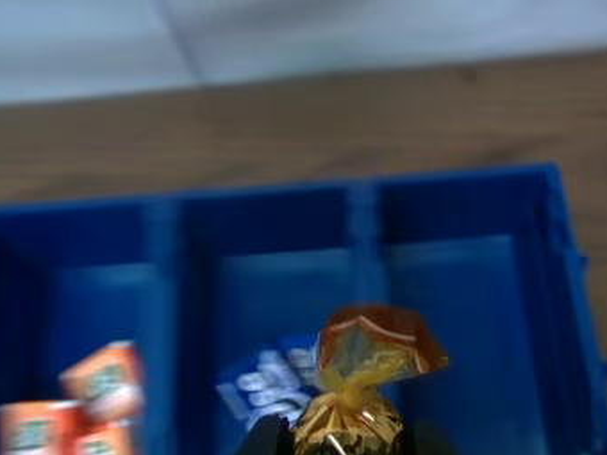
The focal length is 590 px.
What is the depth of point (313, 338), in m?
0.322
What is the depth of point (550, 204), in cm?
29.0
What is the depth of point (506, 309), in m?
0.348
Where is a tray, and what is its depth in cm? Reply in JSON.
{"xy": [304, 254], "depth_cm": 36.2}
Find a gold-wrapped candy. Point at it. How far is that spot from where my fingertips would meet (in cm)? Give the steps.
Where the fingertips would meet: pixel (360, 420), depth: about 9.9 cm
Gold-wrapped candy: pixel (381, 348), depth: about 9.2 cm
Forward = object depth - fingertip depth = 9.2 - 9.9 = -0.7 cm
Right of the fingertips: about 0.3 cm
Down from the fingertips: about -1.4 cm
Straight-line distance = sqrt(forward^2 + right^2 + down^2) = sqrt((-0.7)^2 + 0.3^2 + (-1.4)^2) = 1.6 cm
